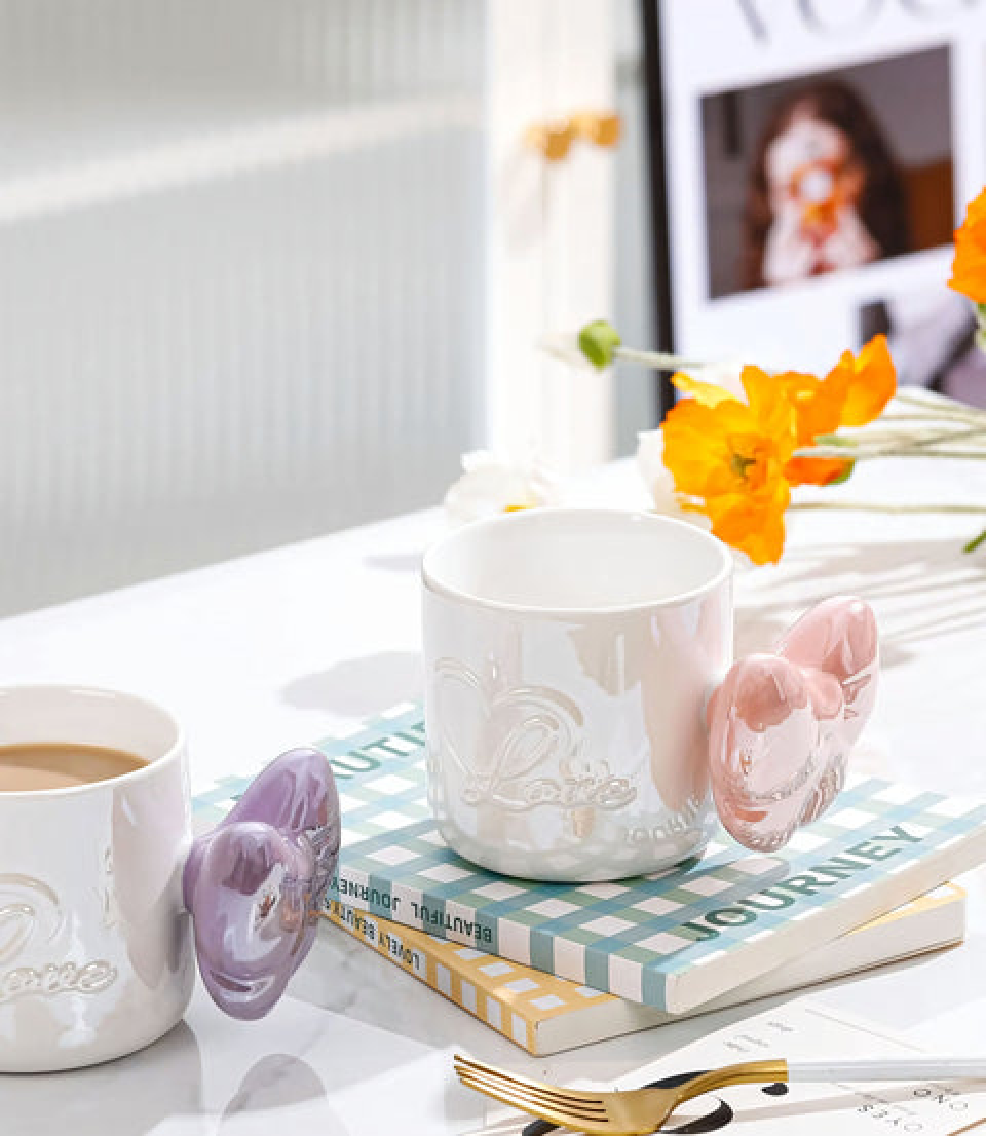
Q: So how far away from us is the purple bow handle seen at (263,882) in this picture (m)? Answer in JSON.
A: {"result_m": 0.721}
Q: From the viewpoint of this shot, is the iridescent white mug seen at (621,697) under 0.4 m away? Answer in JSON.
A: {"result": false}
